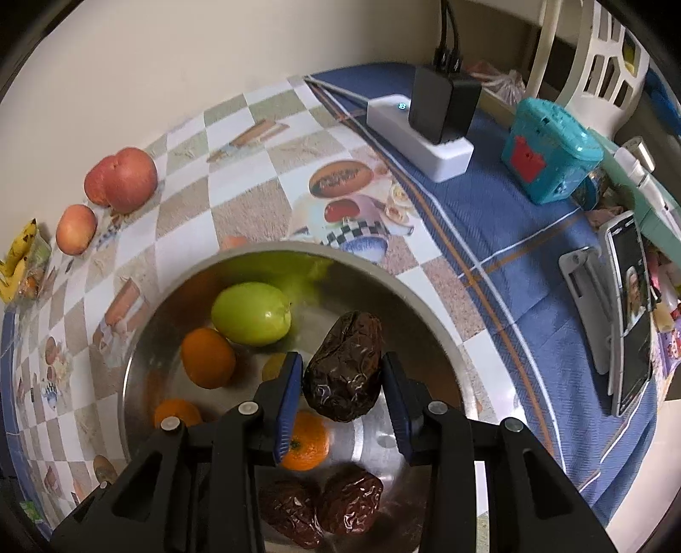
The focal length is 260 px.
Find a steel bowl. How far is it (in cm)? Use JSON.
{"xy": [324, 283], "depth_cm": 15.9}
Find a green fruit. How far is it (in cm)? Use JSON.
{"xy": [251, 314], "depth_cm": 13.9}
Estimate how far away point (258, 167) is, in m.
0.213
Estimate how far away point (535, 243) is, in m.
0.171
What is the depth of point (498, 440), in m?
0.062
